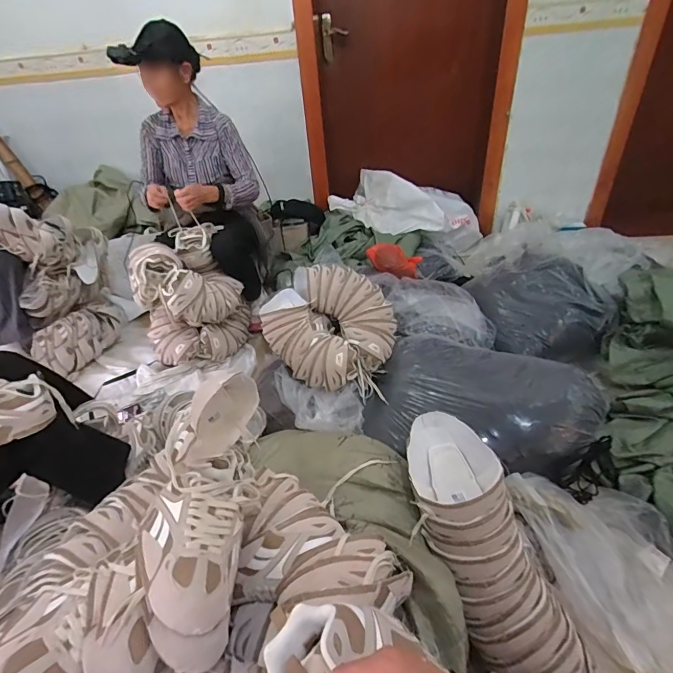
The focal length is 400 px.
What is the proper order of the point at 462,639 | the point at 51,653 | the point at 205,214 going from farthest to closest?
the point at 205,214 → the point at 462,639 → the point at 51,653

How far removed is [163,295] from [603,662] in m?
1.346

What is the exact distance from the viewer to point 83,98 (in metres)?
1.828

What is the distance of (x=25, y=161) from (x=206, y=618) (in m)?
2.291

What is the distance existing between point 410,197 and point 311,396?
1187 mm

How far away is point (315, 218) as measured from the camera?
185.6cm

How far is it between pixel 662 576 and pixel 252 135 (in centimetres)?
206.6

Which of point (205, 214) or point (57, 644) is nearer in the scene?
point (57, 644)

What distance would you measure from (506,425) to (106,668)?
85.1 centimetres

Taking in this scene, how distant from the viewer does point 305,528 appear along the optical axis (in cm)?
60.3

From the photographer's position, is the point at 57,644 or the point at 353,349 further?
the point at 353,349

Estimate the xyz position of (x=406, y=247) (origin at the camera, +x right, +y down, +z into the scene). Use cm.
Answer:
(32.4, -41.2, 185.8)

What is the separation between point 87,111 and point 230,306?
4.381ft

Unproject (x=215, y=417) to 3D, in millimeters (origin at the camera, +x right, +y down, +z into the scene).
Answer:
(-207, 138, 682)

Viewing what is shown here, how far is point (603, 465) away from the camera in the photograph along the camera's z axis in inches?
38.59

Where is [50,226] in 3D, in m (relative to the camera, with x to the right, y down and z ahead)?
(-0.975, -0.376, 1.365)

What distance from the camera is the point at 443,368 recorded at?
44.50 inches

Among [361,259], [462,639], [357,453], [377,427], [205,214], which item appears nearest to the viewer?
[462,639]

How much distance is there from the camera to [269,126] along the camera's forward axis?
6.037ft

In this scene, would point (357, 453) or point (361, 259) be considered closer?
point (357, 453)

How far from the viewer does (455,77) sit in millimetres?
1618

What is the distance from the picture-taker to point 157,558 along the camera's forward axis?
50.6 cm

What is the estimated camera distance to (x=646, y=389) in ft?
3.902
